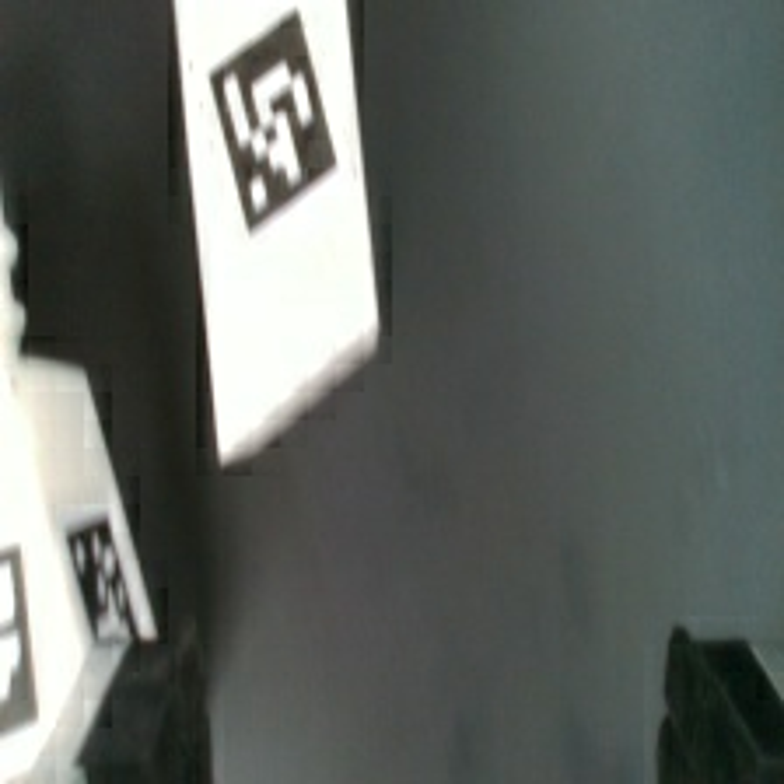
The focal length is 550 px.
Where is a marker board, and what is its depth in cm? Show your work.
Pixel: (288, 246)
Endpoints: (199, 232), (366, 216)
Apparent size = sqrt((366 - 199)**2 + (232 - 216)**2) = 168 px
Actual size ~ 3.4 cm
Depth = focal length * actual size / apparent size = 550 * 3.4 / 168 = 11.1 cm
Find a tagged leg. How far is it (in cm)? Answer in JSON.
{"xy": [54, 544], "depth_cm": 11.3}
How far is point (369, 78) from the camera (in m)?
0.150
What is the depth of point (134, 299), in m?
0.145
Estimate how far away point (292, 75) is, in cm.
11.4
